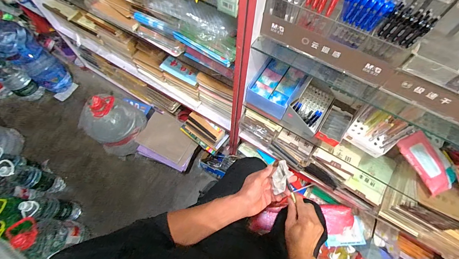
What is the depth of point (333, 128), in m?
0.672
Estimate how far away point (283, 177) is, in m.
0.576
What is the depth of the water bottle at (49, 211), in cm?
105.4
